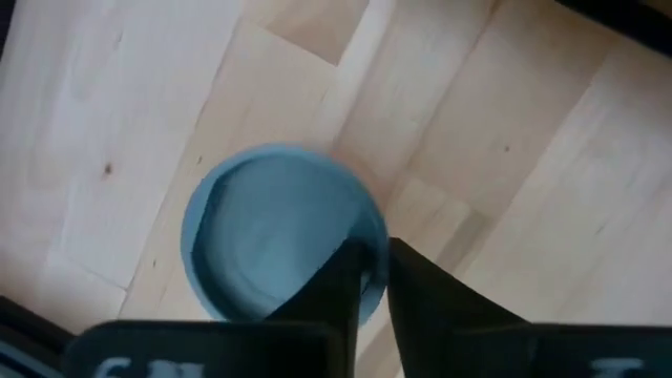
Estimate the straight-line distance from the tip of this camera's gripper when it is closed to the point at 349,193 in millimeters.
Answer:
21

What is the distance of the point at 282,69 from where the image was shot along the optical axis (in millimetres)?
139

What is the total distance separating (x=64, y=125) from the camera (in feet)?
0.502

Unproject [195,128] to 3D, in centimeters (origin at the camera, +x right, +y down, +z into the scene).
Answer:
(-6.3, -2.8, 14.8)

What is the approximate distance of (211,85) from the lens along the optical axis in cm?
14.3

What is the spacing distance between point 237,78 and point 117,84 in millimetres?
55

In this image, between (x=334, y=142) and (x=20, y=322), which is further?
(x=20, y=322)

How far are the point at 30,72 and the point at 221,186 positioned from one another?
12.0 cm

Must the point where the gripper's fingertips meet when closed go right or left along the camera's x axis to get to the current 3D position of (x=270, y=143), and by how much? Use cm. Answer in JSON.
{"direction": "left", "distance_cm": 4.0}

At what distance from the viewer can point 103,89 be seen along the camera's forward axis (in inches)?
5.82

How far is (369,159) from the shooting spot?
143mm

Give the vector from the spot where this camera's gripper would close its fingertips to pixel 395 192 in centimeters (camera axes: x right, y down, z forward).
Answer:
(1.4, -1.9, 3.6)

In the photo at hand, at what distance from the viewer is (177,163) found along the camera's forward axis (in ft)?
0.499

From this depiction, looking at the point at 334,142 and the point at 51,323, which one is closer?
the point at 334,142

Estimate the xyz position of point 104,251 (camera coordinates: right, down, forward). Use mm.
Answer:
(-114, 28, 164)

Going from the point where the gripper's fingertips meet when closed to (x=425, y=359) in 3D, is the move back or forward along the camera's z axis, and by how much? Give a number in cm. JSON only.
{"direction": "back", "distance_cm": 3.9}

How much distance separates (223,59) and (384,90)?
2.69 inches

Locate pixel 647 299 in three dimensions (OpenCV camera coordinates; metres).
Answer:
(0.133, 0.046, 0.145)

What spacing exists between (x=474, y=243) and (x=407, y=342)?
79mm

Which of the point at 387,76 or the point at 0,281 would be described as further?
the point at 0,281

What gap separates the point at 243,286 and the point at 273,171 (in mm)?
40

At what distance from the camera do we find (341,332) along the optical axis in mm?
56

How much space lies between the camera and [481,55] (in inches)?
5.18

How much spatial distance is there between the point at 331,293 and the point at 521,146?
0.109 meters

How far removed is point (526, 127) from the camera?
0.444 ft
